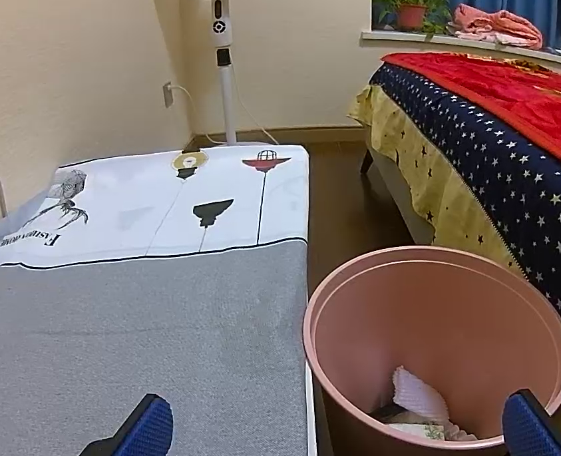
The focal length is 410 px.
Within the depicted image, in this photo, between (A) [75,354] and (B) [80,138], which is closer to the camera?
(A) [75,354]

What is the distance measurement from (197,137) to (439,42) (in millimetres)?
1119

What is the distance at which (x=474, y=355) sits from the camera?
1.412ft

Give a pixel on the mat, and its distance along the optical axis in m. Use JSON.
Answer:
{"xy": [123, 355], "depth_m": 0.327}

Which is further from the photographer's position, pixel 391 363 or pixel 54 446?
pixel 391 363

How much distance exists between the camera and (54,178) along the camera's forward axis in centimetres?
71.0

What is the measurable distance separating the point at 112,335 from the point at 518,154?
46.3 cm

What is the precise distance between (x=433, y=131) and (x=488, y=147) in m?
0.207

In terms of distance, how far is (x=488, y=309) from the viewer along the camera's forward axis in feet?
1.330

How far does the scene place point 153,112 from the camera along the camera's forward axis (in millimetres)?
1298

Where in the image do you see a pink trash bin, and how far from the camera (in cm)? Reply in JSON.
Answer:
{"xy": [436, 315], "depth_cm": 45.0}

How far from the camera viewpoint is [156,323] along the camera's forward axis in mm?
359

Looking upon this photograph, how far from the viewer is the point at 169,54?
1426mm

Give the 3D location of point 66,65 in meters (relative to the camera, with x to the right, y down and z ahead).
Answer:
(-0.461, -0.356, 0.739)

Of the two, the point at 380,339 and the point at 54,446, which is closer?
the point at 54,446

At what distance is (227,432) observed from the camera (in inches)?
9.81

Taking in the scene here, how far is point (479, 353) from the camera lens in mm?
424

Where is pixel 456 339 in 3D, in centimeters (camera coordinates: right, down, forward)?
(21.1, 13.2, 44.6)

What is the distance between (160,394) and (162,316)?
0.094 m
